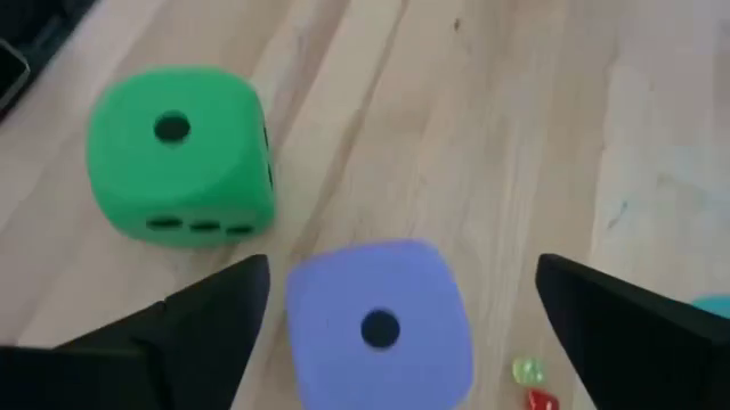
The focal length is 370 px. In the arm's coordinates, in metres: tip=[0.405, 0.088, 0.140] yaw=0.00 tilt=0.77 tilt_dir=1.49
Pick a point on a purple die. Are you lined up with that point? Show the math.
Purple die: at (382, 325)
Going straight down, the gripper lands at: (380, 300)
Offset right in the picture ≈ 0.001 m
Offset up in the picture ≈ -0.010 m
Picture right, in the arm's axes = (cos(yaw), sin(yaw)) = (cos(0.00), sin(0.00)) = (1.000, 0.000)
Picture up, in the arm's axes = (-sin(yaw), cos(yaw)) = (0.000, 1.000)
Move = offset right × picture right + offset up × picture up = 0.001 × (1.000, 0.000) + (-0.010) × (0.000, 1.000) = (0.001, -0.010) m
Goal = tip + move = (0.405, 0.088) + (0.001, -0.010) = (0.406, 0.078) m
Length of the move = √(0.001² + (-0.010)²) = 0.010 m
Lined up (within 0.02 m)? 0.010 < 0.02, so yes
